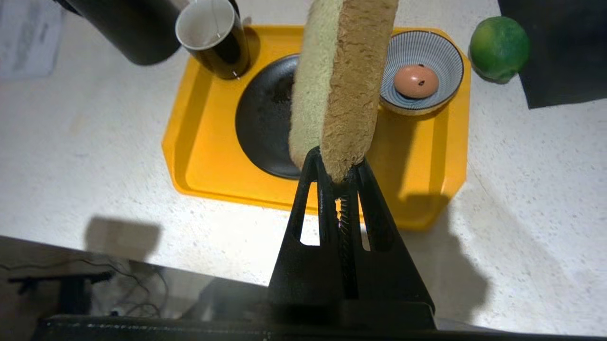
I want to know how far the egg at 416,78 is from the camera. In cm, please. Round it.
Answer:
40cm
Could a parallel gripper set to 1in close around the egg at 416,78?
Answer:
No
